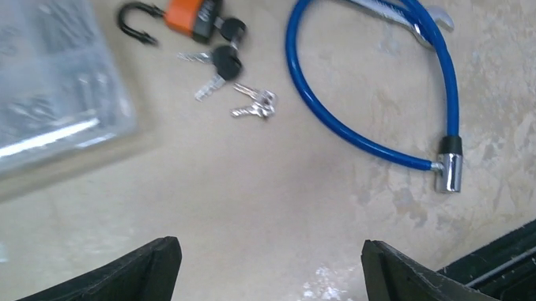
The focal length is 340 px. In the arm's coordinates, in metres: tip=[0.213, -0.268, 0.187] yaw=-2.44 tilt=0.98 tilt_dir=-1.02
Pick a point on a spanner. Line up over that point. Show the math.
Spanner: at (442, 21)
Spot straight below the gripper: (238, 238)
Gap right in the picture ~ 0.224 m
Gap up in the picture ~ 0.243 m
Picture right, in the arm's axes = (cos(yaw), sin(yaw)) = (cos(-2.44), sin(-2.44)) = (-0.764, -0.645)
Picture up, in the arm's axes = (-sin(yaw), cos(yaw)) = (0.645, -0.764)
Move = gap right * picture right + gap up * picture up = 0.224 * (-0.764, -0.645) + 0.243 * (0.645, -0.764) = (-0.014, -0.330) m
New position = tip + move = (0.213, -0.268) + (-0.014, -0.330) = (0.199, -0.598) m
Distance to move = sqrt((-0.014)**2 + (-0.330)**2) = 0.330 m
Lined up already (within 0.02 m)? 0.330 >= 0.02, so no
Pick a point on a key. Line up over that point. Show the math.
Key: at (225, 62)
Spot straight below the gripper: (238, 238)
Gap right in the picture ~ -0.016 m
Gap up in the picture ~ 0.162 m
Picture right, in the arm's axes = (cos(yaw), sin(yaw)) = (cos(-2.44), sin(-2.44)) = (-0.764, -0.645)
Picture up, in the arm's axes = (-sin(yaw), cos(yaw)) = (0.645, -0.764)
Move = gap right * picture right + gap up * picture up = -0.016 * (-0.764, -0.645) + 0.162 * (0.645, -0.764) = (0.117, -0.113) m
New position = tip + move = (0.213, -0.268) + (0.117, -0.113) = (0.330, -0.381) m
Distance to move = sqrt(0.117**2 + (-0.113)**2) = 0.163 m
Lined up already (within 0.02 m)? 0.163 >= 0.02, so no
